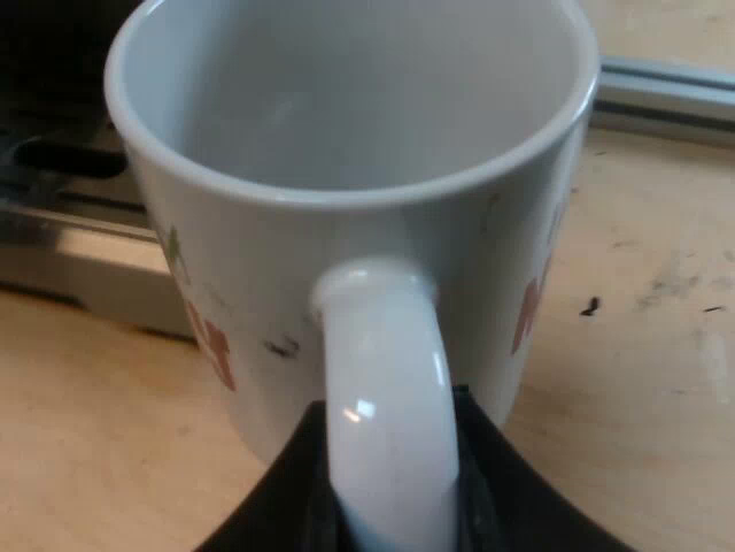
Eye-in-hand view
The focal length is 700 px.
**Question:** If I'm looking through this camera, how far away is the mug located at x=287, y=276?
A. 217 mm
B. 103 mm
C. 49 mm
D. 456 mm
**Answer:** B

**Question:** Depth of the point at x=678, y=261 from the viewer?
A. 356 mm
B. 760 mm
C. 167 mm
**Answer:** A

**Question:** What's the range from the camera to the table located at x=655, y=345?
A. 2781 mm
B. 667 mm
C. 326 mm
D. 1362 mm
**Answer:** C

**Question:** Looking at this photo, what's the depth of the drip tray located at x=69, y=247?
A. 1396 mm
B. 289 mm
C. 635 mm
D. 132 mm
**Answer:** B

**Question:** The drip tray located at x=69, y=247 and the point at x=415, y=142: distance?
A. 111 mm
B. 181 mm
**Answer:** B

